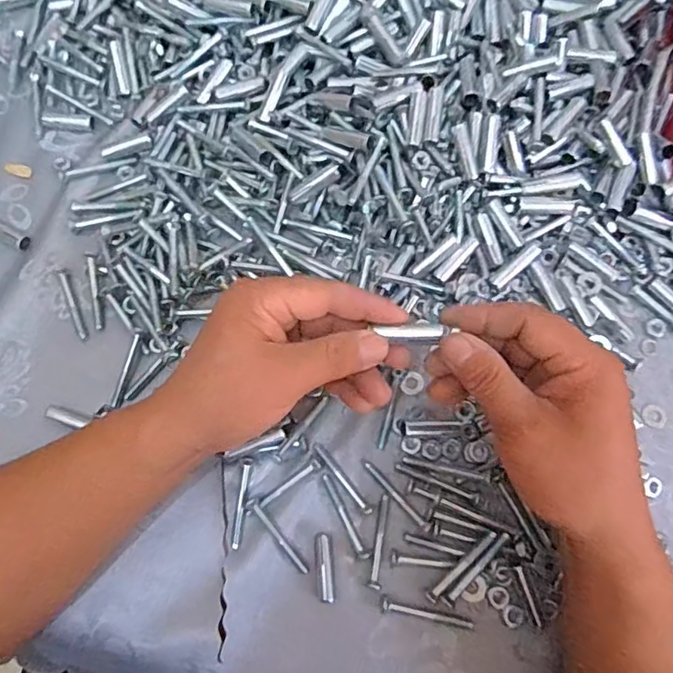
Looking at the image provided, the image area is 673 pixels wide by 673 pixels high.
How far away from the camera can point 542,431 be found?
26.8cm

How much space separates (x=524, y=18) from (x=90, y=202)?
0.366 meters

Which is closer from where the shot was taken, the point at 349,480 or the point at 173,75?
the point at 349,480

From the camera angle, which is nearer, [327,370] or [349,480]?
[327,370]

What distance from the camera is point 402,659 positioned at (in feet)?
1.060

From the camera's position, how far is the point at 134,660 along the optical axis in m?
0.323

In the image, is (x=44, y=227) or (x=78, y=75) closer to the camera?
(x=44, y=227)

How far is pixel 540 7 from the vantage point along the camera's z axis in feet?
1.516

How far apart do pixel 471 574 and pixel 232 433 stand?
0.170 meters

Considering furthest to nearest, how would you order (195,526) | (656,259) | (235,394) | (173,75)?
(173,75) > (656,259) > (195,526) > (235,394)

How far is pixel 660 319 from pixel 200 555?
1.152 feet

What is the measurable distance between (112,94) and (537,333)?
37.5cm

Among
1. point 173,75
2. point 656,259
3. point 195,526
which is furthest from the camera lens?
point 173,75

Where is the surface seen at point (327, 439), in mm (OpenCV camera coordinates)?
(-6, 69, 365)

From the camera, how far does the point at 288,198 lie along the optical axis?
0.406 meters

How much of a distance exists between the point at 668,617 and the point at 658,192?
0.273 metres

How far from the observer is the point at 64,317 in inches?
15.22

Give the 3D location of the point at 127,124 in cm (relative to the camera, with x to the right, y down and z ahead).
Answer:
(-16.4, -16.6, 43.8)

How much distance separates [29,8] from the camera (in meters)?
0.475

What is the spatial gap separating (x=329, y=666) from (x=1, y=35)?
54.3 centimetres

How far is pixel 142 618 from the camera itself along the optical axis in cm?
33.0

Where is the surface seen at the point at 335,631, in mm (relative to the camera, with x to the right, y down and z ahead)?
(-1, 177, 326)

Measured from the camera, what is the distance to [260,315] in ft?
0.926
